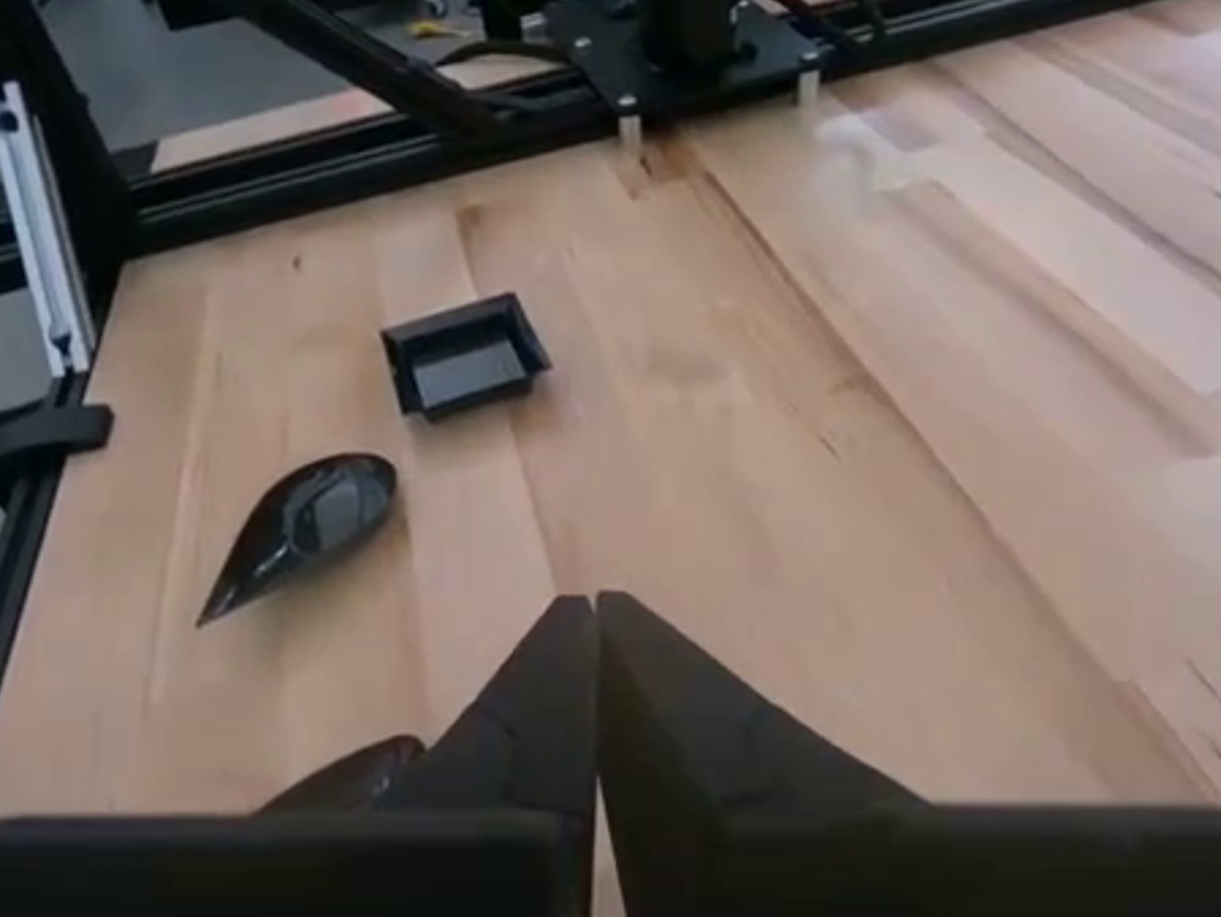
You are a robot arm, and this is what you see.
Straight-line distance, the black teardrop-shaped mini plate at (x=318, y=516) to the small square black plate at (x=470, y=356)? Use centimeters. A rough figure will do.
10 cm.

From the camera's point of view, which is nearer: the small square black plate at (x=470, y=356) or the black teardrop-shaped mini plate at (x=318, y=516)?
The black teardrop-shaped mini plate.

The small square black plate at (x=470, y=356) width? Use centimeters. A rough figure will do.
6 cm.

